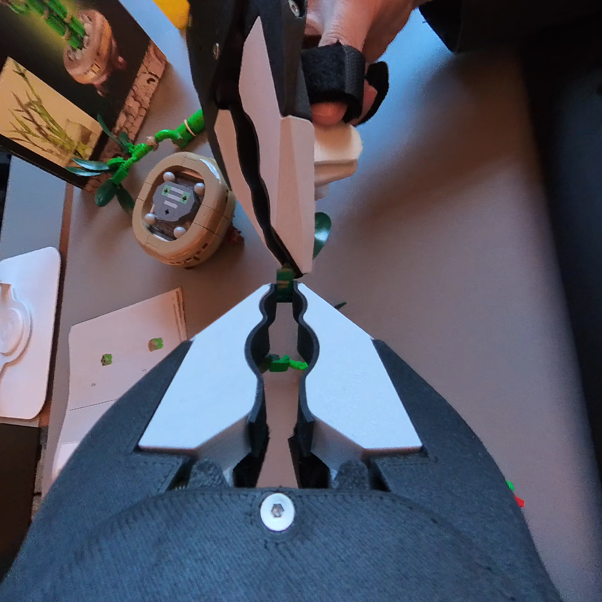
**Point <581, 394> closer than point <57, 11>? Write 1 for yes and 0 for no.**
1

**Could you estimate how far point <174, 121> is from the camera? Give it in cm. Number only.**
34.0

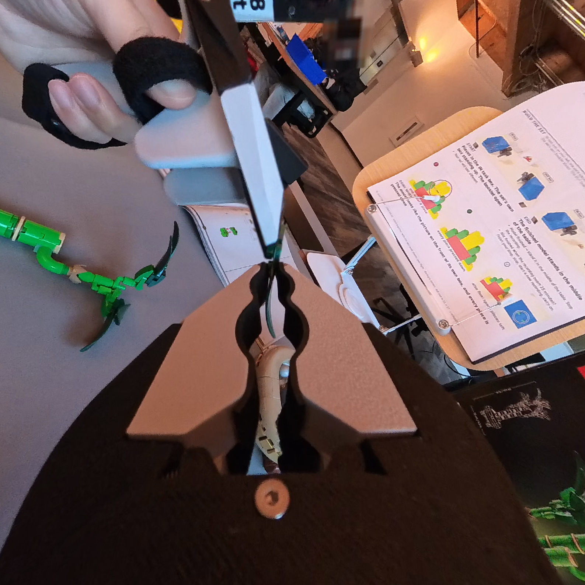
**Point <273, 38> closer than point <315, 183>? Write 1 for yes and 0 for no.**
1

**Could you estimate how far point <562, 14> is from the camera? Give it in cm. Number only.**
336.4

